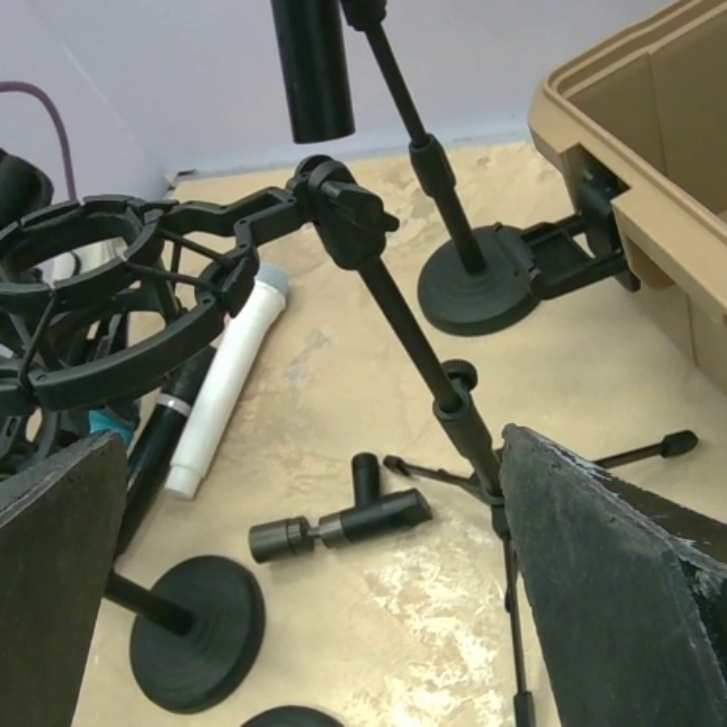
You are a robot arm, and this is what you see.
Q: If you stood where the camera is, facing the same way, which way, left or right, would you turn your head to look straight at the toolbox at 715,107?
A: right
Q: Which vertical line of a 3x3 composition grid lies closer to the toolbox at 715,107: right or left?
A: right
